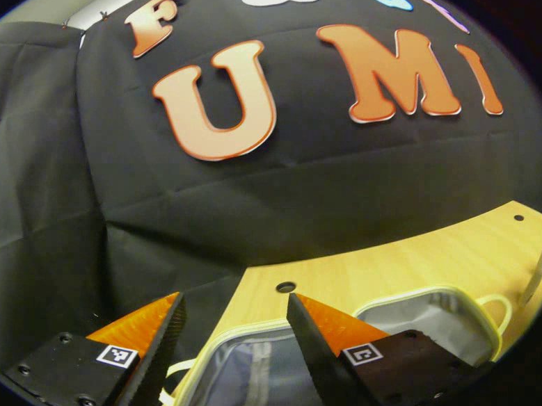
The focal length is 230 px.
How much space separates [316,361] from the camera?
0.259 feet

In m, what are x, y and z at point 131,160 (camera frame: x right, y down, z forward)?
(-0.407, -0.149, 0.557)

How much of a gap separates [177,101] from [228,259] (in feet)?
1.82

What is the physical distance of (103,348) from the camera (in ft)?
0.17

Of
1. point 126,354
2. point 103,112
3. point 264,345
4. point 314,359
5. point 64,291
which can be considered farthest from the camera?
point 103,112

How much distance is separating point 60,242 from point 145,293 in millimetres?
346

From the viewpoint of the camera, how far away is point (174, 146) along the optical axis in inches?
21.28

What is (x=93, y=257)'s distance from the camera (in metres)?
0.52

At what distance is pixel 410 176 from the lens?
0.55m

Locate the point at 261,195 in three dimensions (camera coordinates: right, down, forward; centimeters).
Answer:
(-2.3, -2.4, 58.1)

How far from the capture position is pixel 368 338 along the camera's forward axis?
0.271ft

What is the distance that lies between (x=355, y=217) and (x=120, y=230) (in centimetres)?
73.8

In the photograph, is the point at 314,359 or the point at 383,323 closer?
the point at 314,359

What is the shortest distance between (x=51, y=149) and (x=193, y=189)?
51.4 centimetres

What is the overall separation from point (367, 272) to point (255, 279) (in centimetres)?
32.2

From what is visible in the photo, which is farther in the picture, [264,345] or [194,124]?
[194,124]

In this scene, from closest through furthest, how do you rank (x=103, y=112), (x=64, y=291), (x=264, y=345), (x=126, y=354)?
(x=126, y=354) < (x=264, y=345) < (x=64, y=291) < (x=103, y=112)

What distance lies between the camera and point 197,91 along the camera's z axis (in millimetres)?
477

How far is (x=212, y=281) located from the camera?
685 mm

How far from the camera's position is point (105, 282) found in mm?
532

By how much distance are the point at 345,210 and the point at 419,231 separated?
30.6 cm

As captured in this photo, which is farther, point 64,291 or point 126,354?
point 64,291

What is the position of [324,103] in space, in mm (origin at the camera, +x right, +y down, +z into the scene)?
(137, -267, 478)
